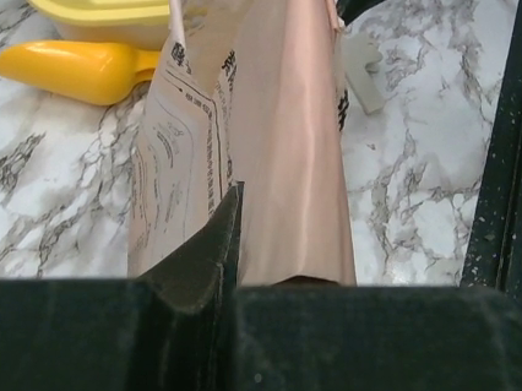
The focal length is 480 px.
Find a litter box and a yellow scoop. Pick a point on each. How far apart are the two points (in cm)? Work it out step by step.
Litter box: pixel (117, 5), depth ≈ 40.5 cm
Yellow scoop: pixel (87, 72), depth ≈ 40.8 cm
Gap in the image plane ≈ 6.2 cm
Depth gap = 40.8 − 40.5 = 0.3 cm
Total distance = √(gap in the image plane² + depth gap²) = √(6.2² + 0.3²) = 6.2 cm
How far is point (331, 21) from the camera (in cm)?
11.6
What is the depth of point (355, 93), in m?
0.50
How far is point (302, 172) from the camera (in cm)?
8.7
